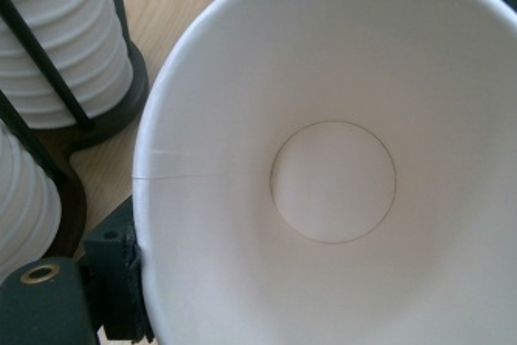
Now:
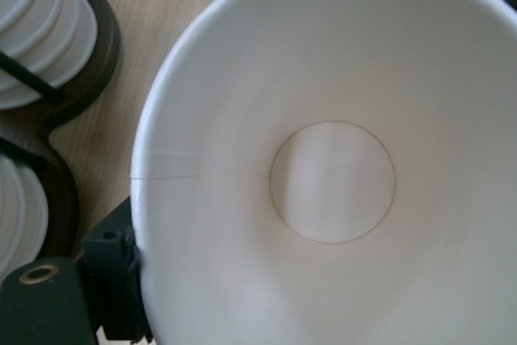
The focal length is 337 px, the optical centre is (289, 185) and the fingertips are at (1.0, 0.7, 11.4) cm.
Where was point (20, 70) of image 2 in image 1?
[71, 97]
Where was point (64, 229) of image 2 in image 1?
[71, 237]
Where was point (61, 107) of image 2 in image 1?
[89, 134]
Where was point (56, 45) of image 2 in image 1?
[102, 84]
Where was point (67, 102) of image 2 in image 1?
[94, 131]
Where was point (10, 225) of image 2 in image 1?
[31, 222]
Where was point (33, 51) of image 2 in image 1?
[84, 85]
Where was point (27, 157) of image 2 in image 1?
[54, 169]
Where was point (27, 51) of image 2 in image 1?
[79, 85]
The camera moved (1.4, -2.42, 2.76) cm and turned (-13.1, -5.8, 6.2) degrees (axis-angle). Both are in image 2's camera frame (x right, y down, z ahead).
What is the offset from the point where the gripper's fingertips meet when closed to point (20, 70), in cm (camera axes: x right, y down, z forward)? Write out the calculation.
Match in image 1: (71, 97)
Lens distortion: small
With the camera's turn undone = (71, 97) rotated by (13.1, 5.8, -6.2) degrees = (89, 40)
Parallax in x = 89 - 20 = 69 px
Pixels from centre = 89 - 289 = -200 px
Depth = (focal length * move right - pixels from centre * move ahead) / parallax = (337 * 1.4 - (-200) * 2.76) / 69 = (471.8 - (-552)) / 69 = 1023.8 / 69 = 14.8 cm
Right of the camera = (x - centre x) * depth / focal length = (20 - 289) * 14.8 / 337 = -11.8 cm
Down from the camera = (y - centre y) * depth / focal length = (70 - 185) * 14.8 / 337 = -5.1 cm
From the fingertips = (right, down, depth) - fingertips = (-11.8, -5.1, 14.8) - (1.0, 0.7, 11.4) = (-12.8, -5.8, 3.4) cm
Between the fingers? no
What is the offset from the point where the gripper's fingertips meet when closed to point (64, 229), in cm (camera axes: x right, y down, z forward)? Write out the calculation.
Match in image 1: (71, 237)
Lens distortion: small
With the camera's turn undone = (71, 237) rotated by (13.1, 5.8, -6.2) degrees = (122, 179)
Parallax in x = 122 - 64 = 58 px
Pixels from centre = 122 - 289 = -167 px
Depth = (focal length * move right - pixels from centre * move ahead) / parallax = (337 * 1.4 - (-167) * 2.76) / 58 = (471.8 - (-460.92)) / 58 = 932.72 / 58 = 16.1 cm
Right of the camera ~ -10.9 cm
Down from the camera ~ 2.1 cm
From the fingertips = (right, down, depth) - fingertips = (-10.9, 2.1, 16.1) - (1.0, 0.7, 11.4) = (-11.9, 1.4, 4.7) cm
Between the fingers? no
